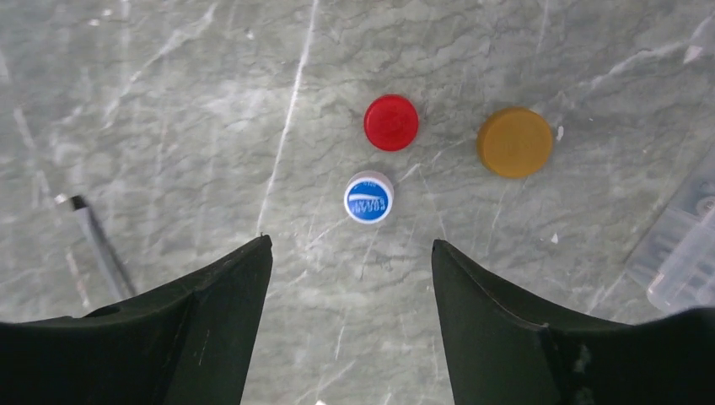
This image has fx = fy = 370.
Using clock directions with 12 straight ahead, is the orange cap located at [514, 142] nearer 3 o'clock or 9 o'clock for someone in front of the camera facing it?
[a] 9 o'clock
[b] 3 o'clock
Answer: [a] 9 o'clock
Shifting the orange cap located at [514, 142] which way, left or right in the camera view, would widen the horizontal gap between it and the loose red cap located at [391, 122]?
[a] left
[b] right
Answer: [b] right
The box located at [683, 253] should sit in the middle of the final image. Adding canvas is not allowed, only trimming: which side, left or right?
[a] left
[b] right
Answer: [a] left
